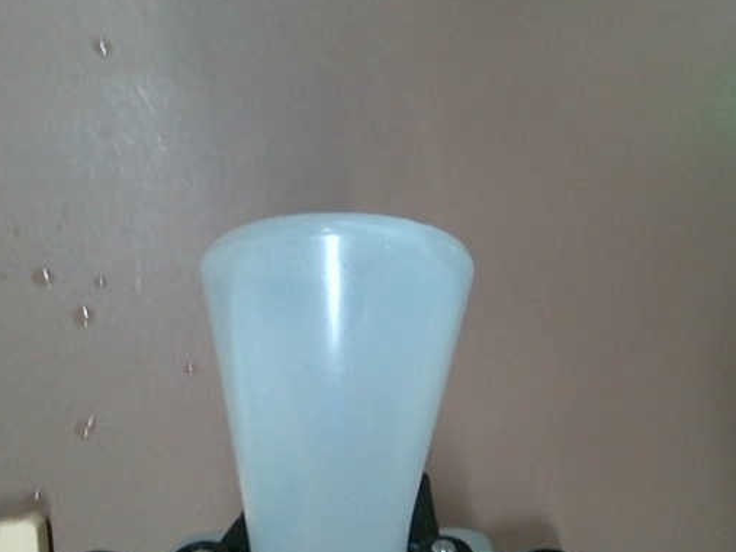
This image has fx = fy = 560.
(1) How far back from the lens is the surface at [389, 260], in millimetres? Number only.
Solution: 122
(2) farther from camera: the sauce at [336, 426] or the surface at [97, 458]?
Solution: surface at [97, 458]
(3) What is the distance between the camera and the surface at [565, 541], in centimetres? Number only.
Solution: 36.2
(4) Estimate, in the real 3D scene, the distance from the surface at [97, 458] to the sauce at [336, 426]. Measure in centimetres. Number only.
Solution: 25.7
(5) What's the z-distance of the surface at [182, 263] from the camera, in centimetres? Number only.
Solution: 34.2
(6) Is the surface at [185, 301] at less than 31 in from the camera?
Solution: yes
